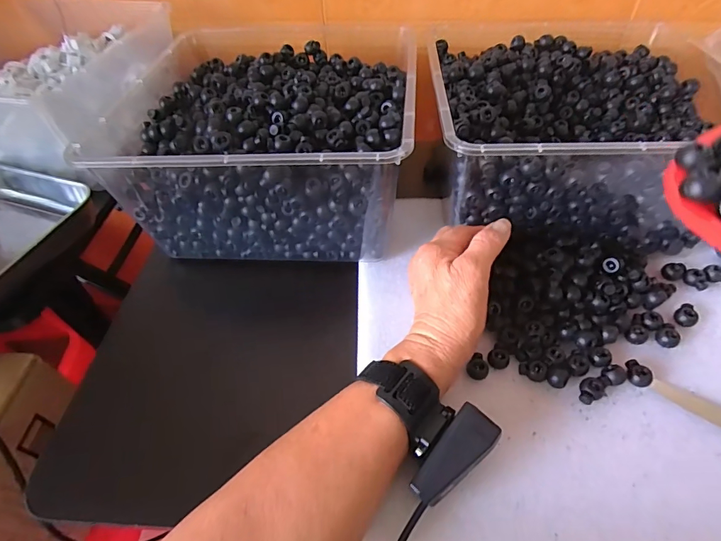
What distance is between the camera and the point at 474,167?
35.4 centimetres

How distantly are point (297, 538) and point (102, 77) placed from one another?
61.7cm

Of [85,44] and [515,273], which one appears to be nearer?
[515,273]

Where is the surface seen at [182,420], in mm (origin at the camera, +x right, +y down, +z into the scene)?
(-213, 180, 485)

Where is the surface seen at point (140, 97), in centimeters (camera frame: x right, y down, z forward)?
(-32.1, -25.3, 59.0)

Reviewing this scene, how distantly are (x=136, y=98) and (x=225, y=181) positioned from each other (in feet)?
1.133

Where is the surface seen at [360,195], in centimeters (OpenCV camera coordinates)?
(0.0, -6.8, 36.9)

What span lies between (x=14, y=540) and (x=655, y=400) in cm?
61.1

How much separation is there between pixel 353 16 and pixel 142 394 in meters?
0.601

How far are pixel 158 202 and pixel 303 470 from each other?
279 millimetres

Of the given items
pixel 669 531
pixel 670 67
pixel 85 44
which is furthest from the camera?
pixel 85 44

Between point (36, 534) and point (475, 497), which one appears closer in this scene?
point (475, 497)

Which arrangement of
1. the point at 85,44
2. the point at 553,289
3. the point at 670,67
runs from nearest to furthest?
1. the point at 553,289
2. the point at 670,67
3. the point at 85,44

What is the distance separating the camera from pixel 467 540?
273mm

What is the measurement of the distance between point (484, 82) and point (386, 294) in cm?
25.6

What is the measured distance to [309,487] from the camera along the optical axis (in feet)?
0.798

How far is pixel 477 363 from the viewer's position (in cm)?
34.3

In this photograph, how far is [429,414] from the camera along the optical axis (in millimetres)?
282

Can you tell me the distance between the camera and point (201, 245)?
43.2cm

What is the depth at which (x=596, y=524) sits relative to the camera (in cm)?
27.3

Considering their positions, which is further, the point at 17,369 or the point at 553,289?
the point at 17,369

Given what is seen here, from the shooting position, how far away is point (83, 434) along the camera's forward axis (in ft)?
1.200

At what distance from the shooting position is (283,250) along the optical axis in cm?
43.0
